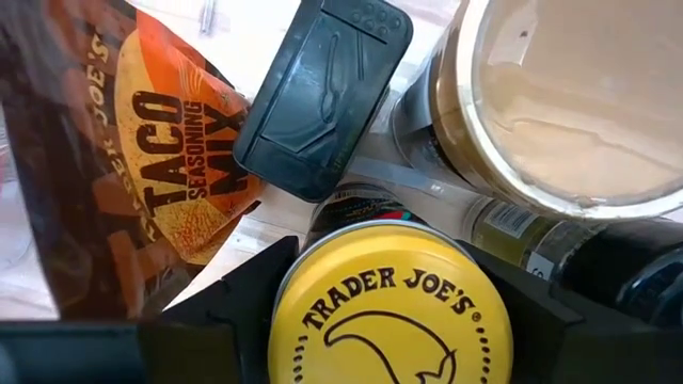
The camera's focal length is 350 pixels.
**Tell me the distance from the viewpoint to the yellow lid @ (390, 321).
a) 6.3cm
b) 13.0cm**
a

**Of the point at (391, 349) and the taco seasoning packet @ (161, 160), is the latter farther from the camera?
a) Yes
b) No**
a

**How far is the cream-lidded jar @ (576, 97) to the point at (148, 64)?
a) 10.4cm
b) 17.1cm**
a

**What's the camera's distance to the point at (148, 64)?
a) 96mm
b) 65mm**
a

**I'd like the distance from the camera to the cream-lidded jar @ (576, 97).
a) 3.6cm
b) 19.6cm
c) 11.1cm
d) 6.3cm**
d

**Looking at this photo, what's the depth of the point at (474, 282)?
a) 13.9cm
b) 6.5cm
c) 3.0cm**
b

